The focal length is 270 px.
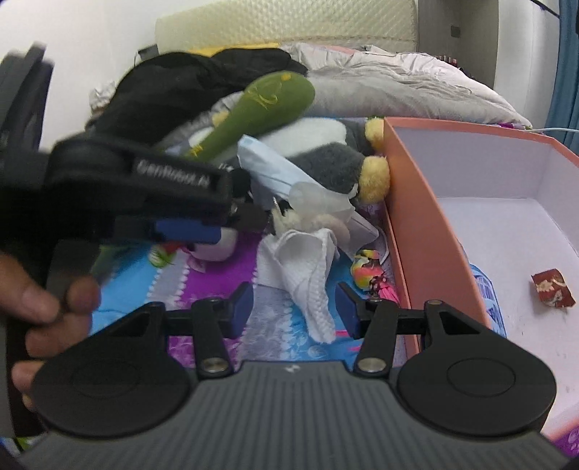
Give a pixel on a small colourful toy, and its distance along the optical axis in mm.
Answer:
[366, 269], 241 mm

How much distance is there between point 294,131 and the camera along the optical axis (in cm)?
30.8

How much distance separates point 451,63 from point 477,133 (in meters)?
1.78

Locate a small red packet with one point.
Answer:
(552, 291)

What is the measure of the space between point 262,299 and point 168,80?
509 millimetres

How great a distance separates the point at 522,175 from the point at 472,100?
41.5 centimetres

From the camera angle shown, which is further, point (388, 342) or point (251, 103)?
point (251, 103)

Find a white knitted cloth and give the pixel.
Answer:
[308, 275]

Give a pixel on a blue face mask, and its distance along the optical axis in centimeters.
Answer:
[268,166], 25.9 centimeters

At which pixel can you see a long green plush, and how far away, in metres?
(261, 105), 0.308 metres

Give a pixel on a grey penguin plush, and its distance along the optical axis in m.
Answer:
(326, 163), 0.268 m

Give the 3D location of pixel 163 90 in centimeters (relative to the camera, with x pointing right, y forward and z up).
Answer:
(-27.4, 46.6, 27.9)

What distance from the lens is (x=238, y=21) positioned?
4.474 ft

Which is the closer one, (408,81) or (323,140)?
(323,140)

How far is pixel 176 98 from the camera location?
48.2cm

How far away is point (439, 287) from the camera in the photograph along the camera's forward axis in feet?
0.47

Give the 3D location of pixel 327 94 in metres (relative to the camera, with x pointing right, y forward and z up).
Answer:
(0.071, 0.519, 0.274)

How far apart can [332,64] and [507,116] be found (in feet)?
2.17

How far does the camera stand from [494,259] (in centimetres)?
25.0

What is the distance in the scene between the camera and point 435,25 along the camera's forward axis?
1.33m

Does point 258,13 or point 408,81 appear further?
point 258,13

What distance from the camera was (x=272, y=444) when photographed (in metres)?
0.04

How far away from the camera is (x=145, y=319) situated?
2.94 inches
